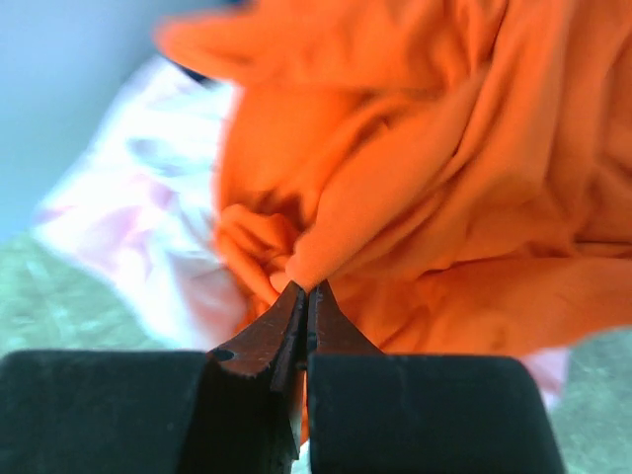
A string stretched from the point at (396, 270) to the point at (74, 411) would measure 0.187 m.
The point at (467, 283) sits 0.205 m from the camera.
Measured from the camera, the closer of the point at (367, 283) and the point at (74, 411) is the point at (74, 411).
